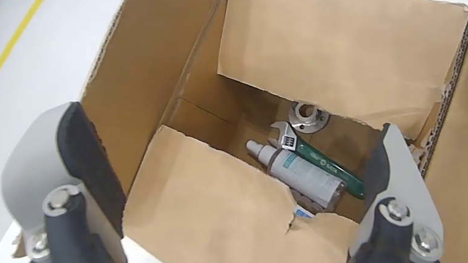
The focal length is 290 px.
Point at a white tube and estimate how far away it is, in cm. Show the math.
Location: (298, 176)
Opposite edges: (249, 140), (338, 198)
Apparent size = sqrt((338 - 249)^2 + (198 - 140)^2) = 106 px
True size: about 13.7 cm
Depth = focal length * true size / apparent size = 290 * 13.7 / 106 = 37.5 cm
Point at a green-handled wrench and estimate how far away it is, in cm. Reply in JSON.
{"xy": [329, 163], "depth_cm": 37.3}
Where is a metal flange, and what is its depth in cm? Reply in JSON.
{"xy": [309, 116], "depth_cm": 39.8}
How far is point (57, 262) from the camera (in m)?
0.07
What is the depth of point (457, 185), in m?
0.21
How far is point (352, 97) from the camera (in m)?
0.27
